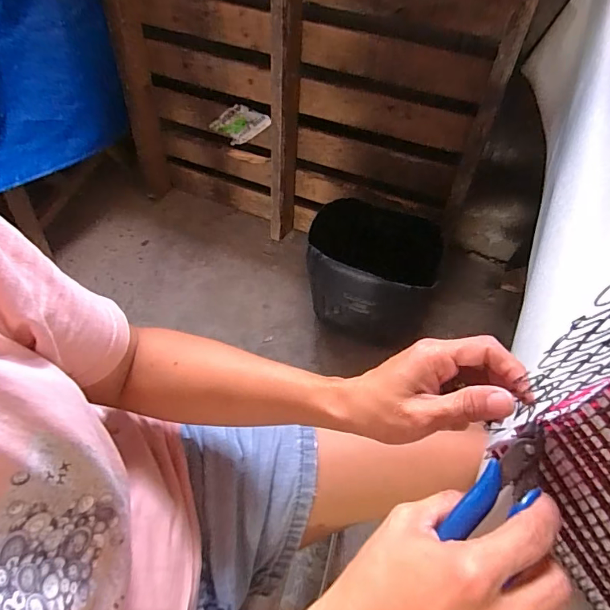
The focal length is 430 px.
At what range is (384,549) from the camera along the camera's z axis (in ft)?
0.748

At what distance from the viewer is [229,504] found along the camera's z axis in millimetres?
406

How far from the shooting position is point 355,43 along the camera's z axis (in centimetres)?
92.3

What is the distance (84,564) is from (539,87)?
3.030ft

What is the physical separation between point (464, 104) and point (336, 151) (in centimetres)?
34.4

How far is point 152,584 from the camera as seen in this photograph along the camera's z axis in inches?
13.34

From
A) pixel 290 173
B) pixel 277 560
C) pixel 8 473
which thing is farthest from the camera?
pixel 290 173

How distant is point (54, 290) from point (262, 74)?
3.234 feet

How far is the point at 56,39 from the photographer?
0.986 meters

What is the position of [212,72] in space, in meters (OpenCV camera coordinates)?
(-0.246, -0.623, 1.120)

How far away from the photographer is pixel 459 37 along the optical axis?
0.829 meters

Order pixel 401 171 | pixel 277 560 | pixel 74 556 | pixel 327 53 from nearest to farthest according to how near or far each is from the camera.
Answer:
1. pixel 74 556
2. pixel 277 560
3. pixel 327 53
4. pixel 401 171

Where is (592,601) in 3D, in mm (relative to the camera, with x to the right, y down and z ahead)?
(167, 171, 255)

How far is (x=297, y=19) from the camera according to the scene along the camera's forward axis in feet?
2.976

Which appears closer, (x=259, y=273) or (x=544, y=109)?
(x=544, y=109)

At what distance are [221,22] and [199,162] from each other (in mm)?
435

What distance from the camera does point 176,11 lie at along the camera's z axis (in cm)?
103.2

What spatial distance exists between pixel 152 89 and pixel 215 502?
121.3 cm

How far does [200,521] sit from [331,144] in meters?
0.956

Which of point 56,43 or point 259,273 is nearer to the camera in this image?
point 56,43

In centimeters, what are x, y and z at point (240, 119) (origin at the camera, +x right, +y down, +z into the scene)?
(-17.8, -52.0, 117.7)

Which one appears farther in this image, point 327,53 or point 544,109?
point 327,53

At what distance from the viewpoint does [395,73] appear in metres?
0.923
